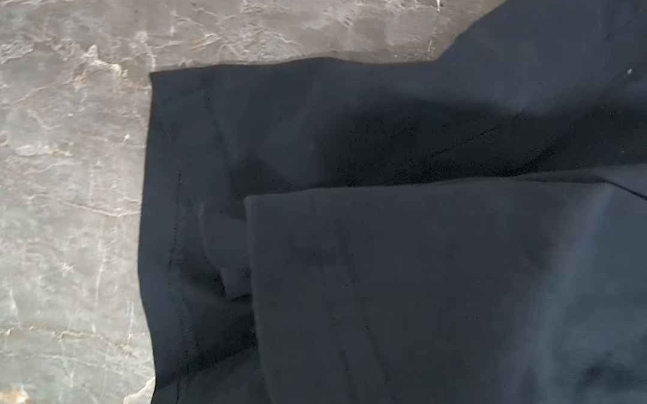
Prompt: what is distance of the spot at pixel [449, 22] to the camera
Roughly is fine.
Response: 0.21 m

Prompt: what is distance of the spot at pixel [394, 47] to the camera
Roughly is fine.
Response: 0.20 m

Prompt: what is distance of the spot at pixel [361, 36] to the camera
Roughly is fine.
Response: 0.20 m

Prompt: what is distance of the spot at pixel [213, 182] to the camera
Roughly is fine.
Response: 0.19 m

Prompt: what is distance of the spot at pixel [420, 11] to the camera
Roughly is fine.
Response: 0.20 m

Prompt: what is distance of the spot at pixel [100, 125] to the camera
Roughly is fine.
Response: 0.20 m

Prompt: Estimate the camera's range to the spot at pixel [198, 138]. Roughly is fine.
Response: 0.19 m

